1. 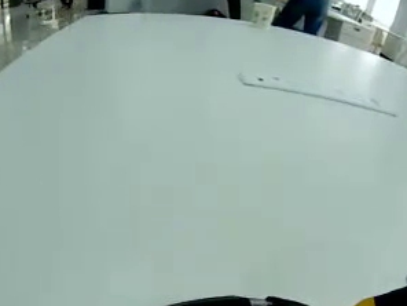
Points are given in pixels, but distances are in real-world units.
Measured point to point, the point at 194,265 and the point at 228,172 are 4 inches apart.
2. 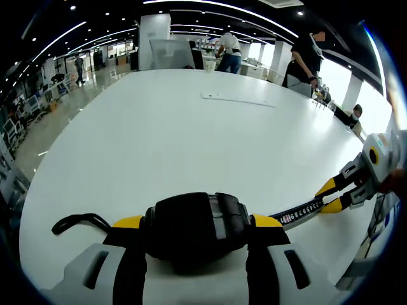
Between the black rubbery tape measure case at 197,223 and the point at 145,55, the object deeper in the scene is the point at 145,55.
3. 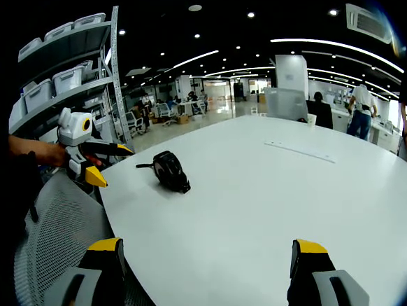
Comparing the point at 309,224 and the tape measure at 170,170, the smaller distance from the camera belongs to the point at 309,224.
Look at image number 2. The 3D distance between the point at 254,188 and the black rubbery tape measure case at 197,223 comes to 6 inches.
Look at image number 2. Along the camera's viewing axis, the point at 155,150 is 9 inches out.
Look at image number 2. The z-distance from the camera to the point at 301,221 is 6 inches.
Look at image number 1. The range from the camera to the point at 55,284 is 6 inches.
